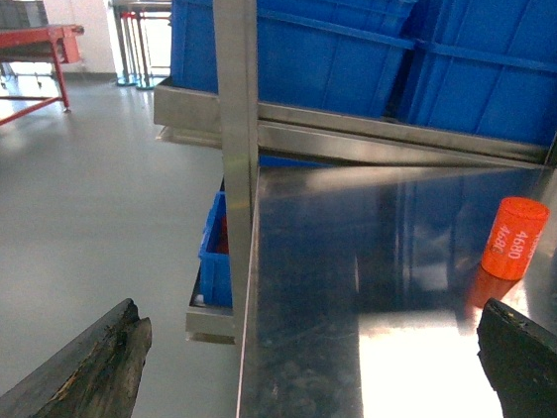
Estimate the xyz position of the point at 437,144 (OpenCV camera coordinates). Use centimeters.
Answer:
(30.5, -12.5, 77.3)

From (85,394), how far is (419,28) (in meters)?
0.881

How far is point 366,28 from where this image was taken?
76.6 cm

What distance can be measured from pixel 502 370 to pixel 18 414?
0.319ft

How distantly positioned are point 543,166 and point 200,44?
2.243 feet

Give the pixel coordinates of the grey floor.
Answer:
[81, 237]

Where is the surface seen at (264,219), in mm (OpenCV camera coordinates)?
(-21, 15, 562)

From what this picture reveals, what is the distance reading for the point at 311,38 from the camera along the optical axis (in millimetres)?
766

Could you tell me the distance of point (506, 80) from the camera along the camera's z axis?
0.755m

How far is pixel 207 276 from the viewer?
98.5 cm

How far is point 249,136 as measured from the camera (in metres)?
0.705

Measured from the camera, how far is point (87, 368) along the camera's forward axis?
0.239 feet

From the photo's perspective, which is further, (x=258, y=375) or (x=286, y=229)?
(x=286, y=229)

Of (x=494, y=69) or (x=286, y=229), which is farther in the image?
(x=494, y=69)

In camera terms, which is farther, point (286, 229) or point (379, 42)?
point (379, 42)

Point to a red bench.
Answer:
(11, 44)

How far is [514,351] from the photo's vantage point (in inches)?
3.39

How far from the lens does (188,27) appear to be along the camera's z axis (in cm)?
73.6

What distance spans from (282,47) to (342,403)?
660mm
